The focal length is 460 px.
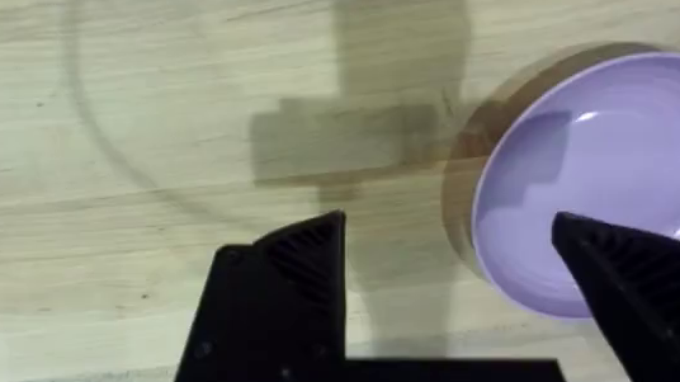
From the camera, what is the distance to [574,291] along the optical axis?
326mm

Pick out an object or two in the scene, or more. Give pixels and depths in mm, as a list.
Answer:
- plate [609,169]: 291 mm

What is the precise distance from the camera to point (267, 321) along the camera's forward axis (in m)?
0.124

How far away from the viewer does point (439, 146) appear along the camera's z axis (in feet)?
0.920

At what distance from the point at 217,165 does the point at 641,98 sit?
253mm

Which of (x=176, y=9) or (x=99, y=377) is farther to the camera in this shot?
(x=99, y=377)

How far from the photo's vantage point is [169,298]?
316 millimetres

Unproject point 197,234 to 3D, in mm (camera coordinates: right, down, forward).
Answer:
(-91, 28, 296)

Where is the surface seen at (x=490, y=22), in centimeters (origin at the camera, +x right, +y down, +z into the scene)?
(8.3, -9.3, 25.4)

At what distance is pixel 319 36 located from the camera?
252 millimetres

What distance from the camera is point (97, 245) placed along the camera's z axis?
29.6 centimetres

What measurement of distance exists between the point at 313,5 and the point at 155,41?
0.087 meters

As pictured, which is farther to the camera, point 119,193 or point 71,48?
point 119,193

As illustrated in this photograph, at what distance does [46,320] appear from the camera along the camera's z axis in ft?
1.041

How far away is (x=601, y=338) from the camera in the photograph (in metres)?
0.353

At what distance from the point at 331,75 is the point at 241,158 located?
0.072 m

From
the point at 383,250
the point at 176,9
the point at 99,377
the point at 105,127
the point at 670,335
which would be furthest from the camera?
the point at 99,377

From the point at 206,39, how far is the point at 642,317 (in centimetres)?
23.2
